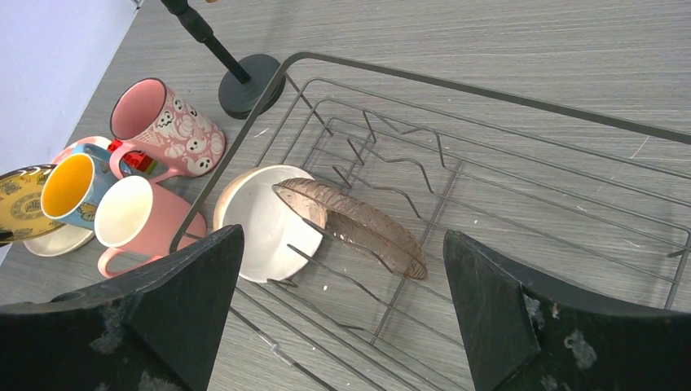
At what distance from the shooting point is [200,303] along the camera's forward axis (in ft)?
0.359

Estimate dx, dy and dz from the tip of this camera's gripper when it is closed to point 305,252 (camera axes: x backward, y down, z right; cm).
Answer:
(-22.5, 4.2, -4.2)

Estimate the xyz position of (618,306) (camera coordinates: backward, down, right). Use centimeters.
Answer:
(-7.1, 2.2, 5.5)

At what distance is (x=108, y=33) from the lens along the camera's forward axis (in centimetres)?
77.0

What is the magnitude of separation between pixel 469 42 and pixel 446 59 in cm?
3.5

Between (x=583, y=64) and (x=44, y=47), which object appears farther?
(x=44, y=47)

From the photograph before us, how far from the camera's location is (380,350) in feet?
1.067

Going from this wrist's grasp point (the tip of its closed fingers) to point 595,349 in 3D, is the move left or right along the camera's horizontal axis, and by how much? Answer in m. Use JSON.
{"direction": "right", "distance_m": 0.045}

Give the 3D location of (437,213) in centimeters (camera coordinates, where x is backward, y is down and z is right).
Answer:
(-37.4, 1.7, 9.6)

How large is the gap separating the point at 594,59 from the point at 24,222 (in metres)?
0.758

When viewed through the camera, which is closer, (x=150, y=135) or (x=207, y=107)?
(x=150, y=135)

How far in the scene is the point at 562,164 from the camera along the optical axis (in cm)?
35.1

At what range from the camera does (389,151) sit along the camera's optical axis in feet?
1.375

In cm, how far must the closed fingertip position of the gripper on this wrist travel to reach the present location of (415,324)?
23.1

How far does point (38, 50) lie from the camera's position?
0.659 metres

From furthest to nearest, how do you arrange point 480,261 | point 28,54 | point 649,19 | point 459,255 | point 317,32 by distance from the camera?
point 28,54, point 317,32, point 649,19, point 459,255, point 480,261

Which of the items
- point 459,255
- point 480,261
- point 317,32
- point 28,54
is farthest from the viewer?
point 28,54

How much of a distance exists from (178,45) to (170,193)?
37.5cm

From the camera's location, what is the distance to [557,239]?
0.318 meters

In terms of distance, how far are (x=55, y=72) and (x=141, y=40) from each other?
178mm

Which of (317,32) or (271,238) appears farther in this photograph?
(317,32)

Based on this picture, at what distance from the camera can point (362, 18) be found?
0.518 meters

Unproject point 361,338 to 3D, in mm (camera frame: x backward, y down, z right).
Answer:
(-353, 142, 14)

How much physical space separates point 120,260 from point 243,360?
256 mm

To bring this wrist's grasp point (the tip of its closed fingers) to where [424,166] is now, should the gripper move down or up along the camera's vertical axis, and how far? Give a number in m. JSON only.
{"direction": "up", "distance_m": 0.051}

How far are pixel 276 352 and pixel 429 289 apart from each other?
0.577 feet

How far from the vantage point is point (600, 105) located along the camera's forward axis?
1.176 feet
